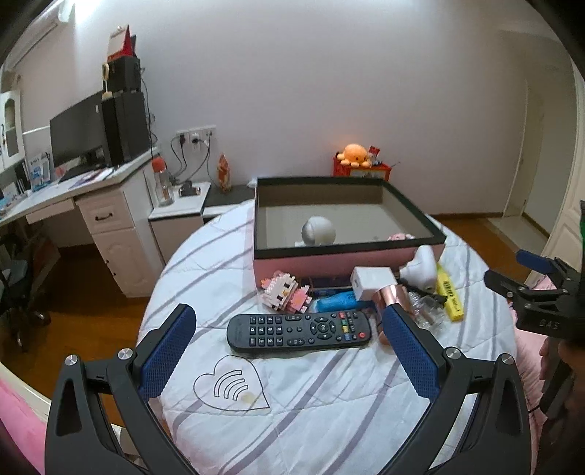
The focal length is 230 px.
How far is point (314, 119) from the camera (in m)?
1.229
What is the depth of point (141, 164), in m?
0.937
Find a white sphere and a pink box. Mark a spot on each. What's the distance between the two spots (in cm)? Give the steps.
White sphere: pixel (317, 231), depth ≈ 27.3 cm
Pink box: pixel (366, 210), depth ≈ 44.8 cm
Gap in the image plane ≈ 13.8 cm
Depth gap = 44.8 − 27.3 = 17.5 cm
Distance = √(gap in the image plane² + depth gap²) = √(13.8² + 17.5²) = 22.3 cm
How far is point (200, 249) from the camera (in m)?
0.344
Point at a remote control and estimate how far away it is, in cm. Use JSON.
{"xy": [256, 334], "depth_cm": 21.1}
